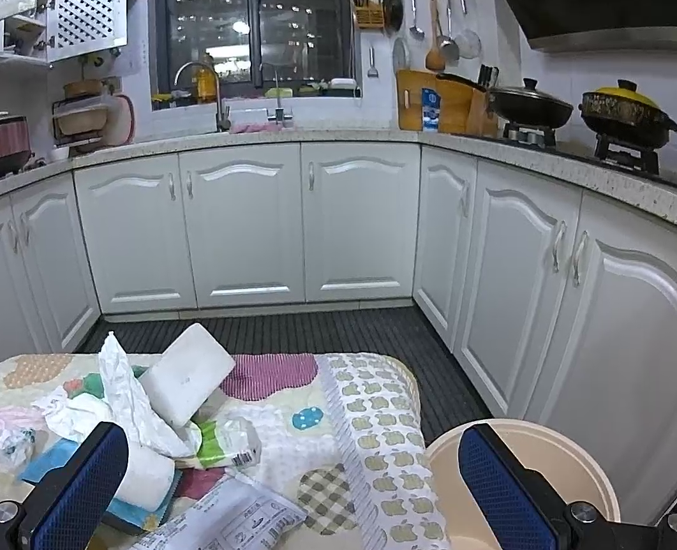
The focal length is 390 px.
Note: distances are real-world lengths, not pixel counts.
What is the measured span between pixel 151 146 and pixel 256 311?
801mm

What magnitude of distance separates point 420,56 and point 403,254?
936 millimetres

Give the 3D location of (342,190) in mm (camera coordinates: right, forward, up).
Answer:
(19, 1493, 324)

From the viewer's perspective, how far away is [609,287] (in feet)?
1.926

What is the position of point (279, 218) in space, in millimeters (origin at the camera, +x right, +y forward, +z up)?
(-224, 1496, 219)

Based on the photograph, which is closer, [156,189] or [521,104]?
[521,104]

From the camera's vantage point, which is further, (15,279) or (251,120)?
(251,120)

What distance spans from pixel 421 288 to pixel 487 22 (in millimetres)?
1315

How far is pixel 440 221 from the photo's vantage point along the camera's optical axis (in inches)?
53.95

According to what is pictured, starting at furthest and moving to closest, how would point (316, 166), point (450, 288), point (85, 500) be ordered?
point (316, 166) → point (450, 288) → point (85, 500)

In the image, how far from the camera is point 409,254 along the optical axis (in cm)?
164.0

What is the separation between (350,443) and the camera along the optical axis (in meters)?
0.342

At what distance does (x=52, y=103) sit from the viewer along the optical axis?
56.28 inches

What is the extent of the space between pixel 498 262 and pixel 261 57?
1653 mm

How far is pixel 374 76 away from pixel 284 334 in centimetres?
136.9

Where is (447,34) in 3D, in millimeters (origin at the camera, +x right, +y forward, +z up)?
(544, 1561, 1138)

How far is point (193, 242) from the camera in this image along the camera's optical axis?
1.473 metres

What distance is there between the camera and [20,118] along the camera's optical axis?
937 mm

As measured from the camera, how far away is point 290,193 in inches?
57.77

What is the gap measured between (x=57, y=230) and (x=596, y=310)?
159.7 cm

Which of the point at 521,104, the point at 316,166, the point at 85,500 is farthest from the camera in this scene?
the point at 316,166

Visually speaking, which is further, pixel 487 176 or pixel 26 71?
pixel 26 71

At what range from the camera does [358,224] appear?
1.557m
